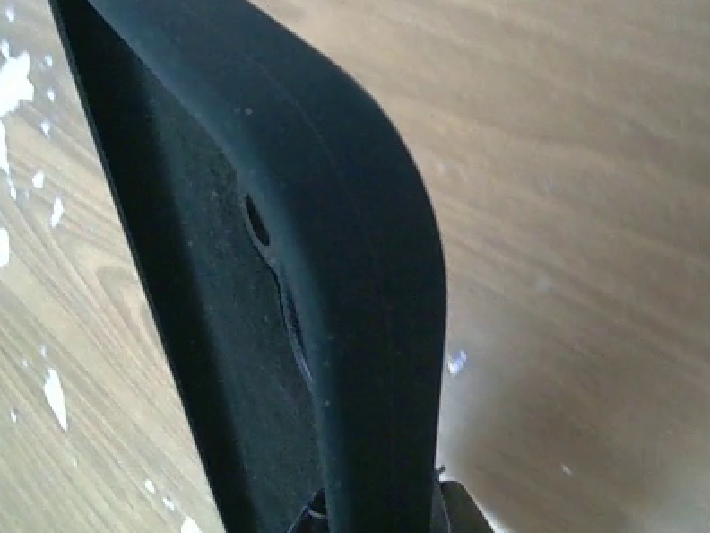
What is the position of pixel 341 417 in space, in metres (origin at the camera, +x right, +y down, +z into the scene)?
(-0.001, 0.012, 0.054)

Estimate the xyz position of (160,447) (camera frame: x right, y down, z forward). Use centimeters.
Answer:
(-7.8, 7.3, 28.2)

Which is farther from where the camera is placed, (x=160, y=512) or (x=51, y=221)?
(x=51, y=221)

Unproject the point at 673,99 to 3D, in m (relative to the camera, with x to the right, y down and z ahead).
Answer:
(0.079, -0.041, 0.171)

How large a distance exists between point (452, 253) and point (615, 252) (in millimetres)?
48

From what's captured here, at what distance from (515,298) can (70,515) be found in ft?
0.775

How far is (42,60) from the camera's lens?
1.175 feet

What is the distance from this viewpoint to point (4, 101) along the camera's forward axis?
1.243ft

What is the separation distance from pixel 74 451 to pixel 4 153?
0.164 metres

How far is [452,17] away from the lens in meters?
0.212

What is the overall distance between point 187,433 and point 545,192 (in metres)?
0.167

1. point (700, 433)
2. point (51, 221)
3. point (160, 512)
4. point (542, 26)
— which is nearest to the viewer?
point (700, 433)

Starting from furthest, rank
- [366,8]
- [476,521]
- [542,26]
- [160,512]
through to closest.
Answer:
[160,512] > [366,8] > [542,26] > [476,521]

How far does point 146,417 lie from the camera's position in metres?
0.289

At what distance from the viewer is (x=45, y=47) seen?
356 mm

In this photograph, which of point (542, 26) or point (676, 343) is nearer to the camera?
point (676, 343)

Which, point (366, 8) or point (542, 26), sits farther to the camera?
point (366, 8)

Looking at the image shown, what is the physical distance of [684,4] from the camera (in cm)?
17.1

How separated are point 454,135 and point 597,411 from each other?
0.089 m

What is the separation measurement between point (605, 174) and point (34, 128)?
29.0 centimetres

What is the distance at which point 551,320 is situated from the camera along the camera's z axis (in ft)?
0.611

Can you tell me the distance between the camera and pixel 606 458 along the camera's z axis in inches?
6.86

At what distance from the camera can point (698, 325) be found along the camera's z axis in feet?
0.536
